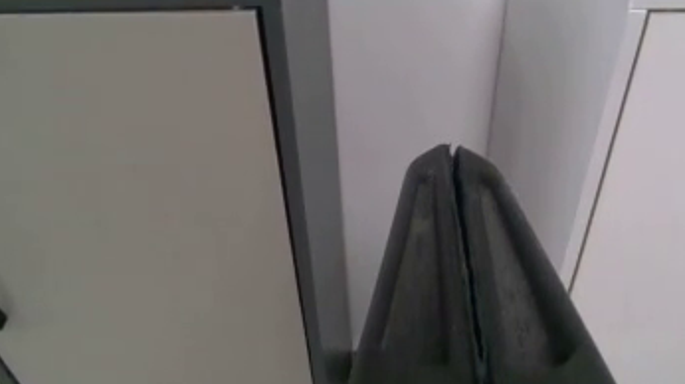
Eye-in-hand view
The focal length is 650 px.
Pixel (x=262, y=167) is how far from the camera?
Somewhere near 15.5 inches.
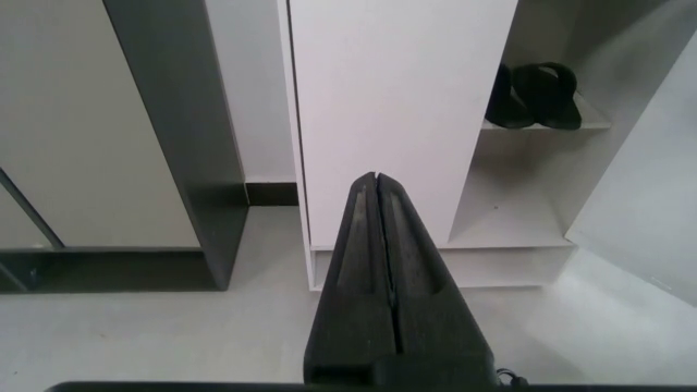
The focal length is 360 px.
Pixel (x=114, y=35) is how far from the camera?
Somewhere near 15.6 inches.
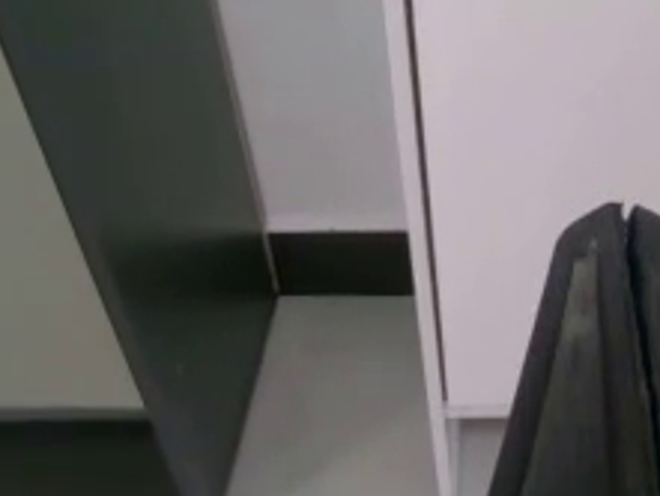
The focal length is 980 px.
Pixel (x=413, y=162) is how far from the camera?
Somewhere near 20.4 inches.
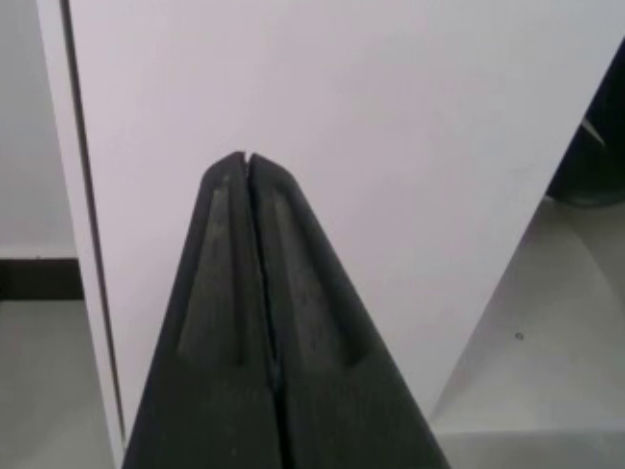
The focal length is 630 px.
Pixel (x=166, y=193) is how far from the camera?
Somewhere near 12.8 inches.
